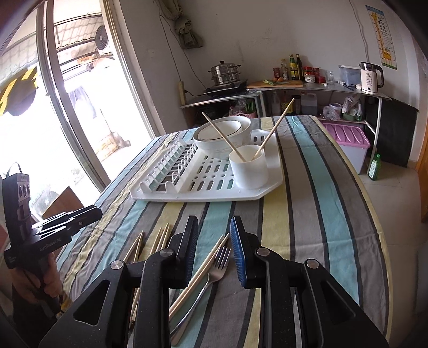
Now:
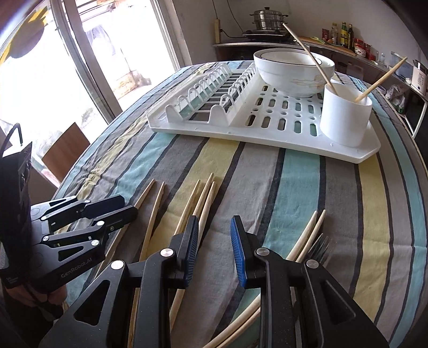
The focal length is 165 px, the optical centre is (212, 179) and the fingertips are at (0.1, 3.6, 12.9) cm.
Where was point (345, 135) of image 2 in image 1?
[247, 183]
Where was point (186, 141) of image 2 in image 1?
[154, 205]
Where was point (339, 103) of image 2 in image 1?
[235, 166]
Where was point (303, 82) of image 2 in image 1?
[224, 150]
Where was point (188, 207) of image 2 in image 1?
[155, 243]
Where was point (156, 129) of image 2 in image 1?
[136, 199]
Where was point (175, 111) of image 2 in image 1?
[146, 186]
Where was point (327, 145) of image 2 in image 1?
[236, 193]
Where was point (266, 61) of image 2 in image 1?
[197, 142]
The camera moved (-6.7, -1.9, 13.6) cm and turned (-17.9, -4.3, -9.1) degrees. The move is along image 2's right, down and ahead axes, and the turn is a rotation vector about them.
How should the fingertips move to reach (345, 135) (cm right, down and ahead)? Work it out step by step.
Match in image 1: (247, 183)
Lens distortion: too large to triangulate
Depth ~ 14.2 cm
Right of the camera ~ 15.6 cm
Down from the camera ~ -5.2 cm
Offset = (right, down, depth) - fingertips = (15.6, -5.2, 14.2) - (0.1, 3.6, 12.9) = (15.5, -8.8, 1.3) cm
Between the fingers? no
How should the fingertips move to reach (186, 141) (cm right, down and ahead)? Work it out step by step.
Match in image 1: (154, 205)
Lens distortion: too large to triangulate
Depth ~ 22.9 cm
Right of the camera ~ -3.8 cm
Down from the camera ~ -5.5 cm
Offset = (right, down, depth) - fingertips = (-3.8, -5.5, 22.9) - (0.1, 3.6, 12.9) = (-3.9, -9.1, 10.0) cm
Between the fingers? no
